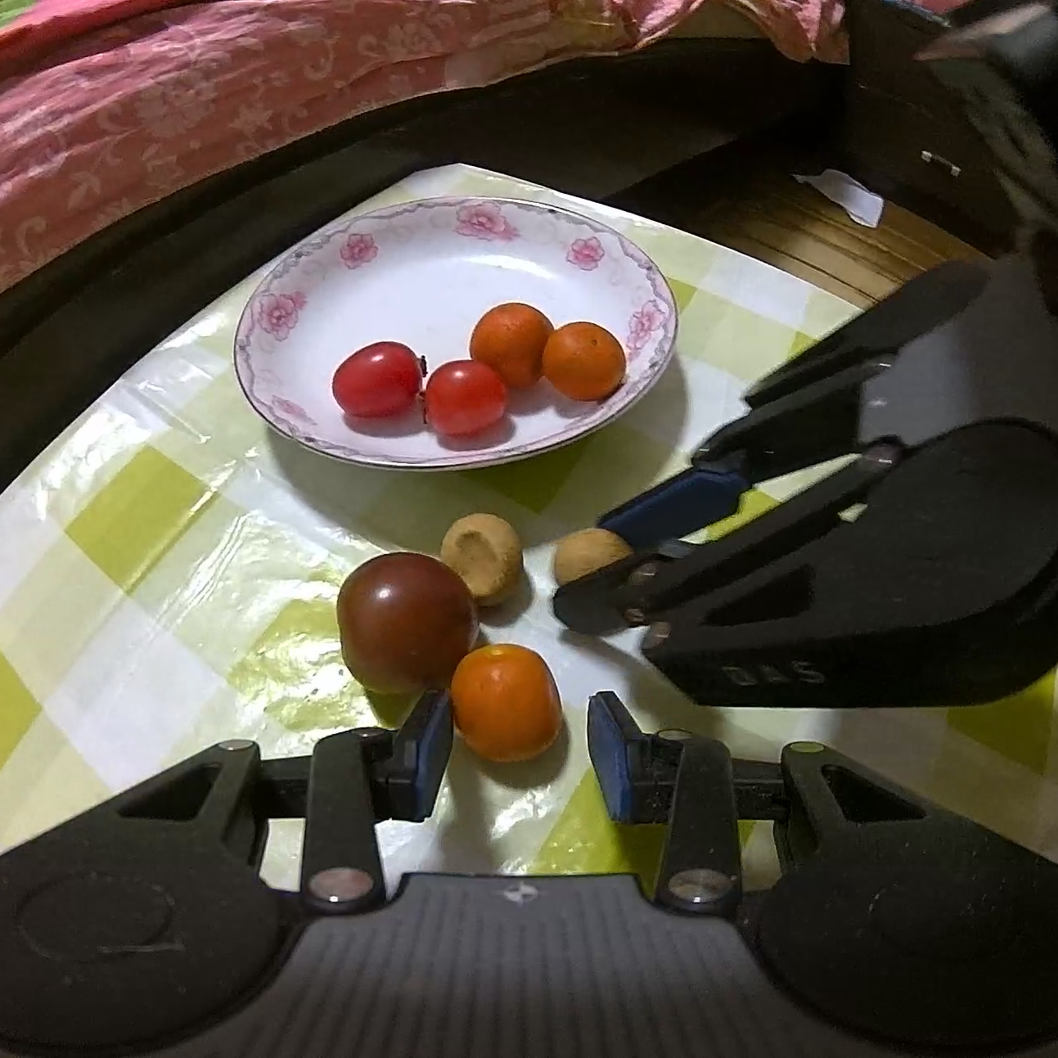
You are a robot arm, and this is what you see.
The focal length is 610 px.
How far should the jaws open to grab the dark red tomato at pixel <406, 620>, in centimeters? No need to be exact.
I'd say 4cm.
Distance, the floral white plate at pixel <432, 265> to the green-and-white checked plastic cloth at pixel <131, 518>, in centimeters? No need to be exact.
Best guess: 19cm.
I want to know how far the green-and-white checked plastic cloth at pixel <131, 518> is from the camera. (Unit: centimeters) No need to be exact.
About 21cm.
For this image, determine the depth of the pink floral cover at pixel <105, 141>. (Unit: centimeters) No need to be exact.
The depth is 19cm.
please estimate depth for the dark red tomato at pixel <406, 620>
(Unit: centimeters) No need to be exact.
The camera is 16cm from the dark red tomato at pixel <406, 620>.
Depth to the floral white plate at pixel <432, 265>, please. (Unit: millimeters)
Close to 279mm.
